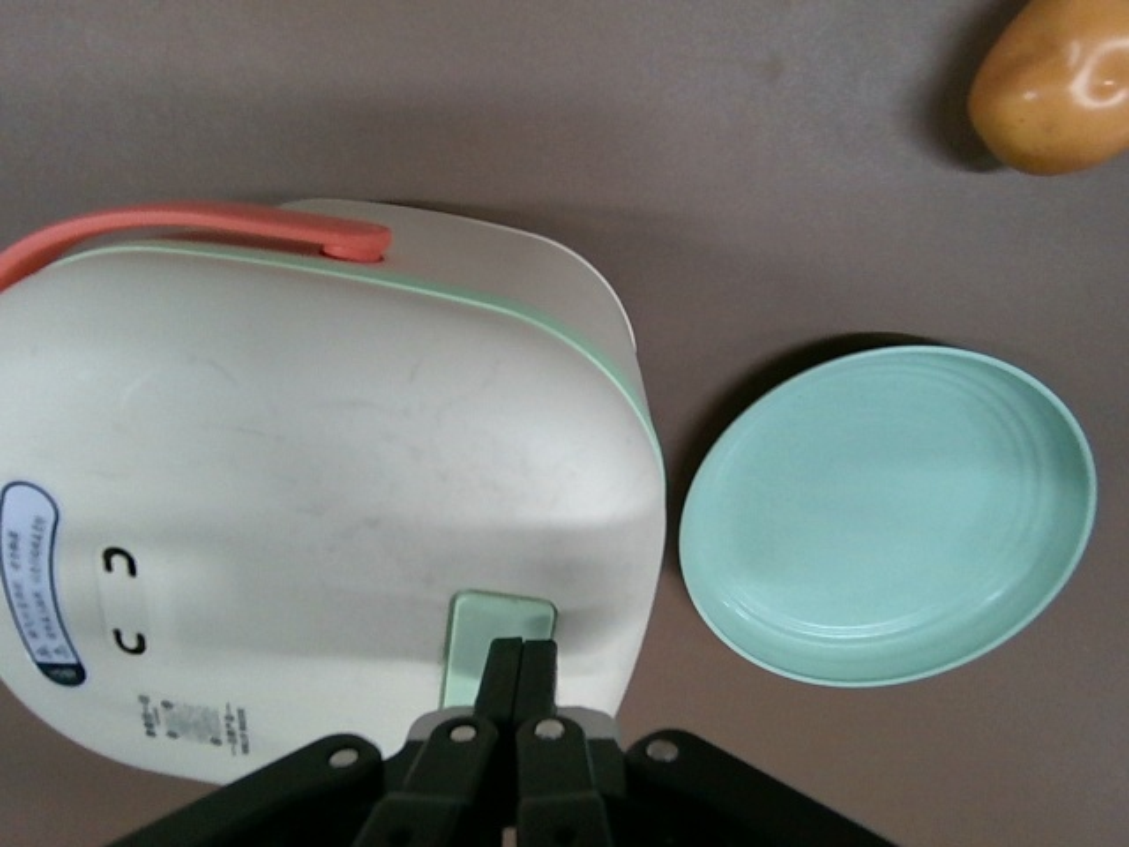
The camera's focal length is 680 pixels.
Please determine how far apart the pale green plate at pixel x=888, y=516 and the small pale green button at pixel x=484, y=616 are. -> Close to 26.3 centimetres.
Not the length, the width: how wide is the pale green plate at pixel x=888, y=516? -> Around 19.6 centimetres across.
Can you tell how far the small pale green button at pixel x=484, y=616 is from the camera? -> Maybe 16.3 centimetres.
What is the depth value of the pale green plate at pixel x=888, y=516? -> The camera is 35.1 centimetres from the pale green plate at pixel x=888, y=516.
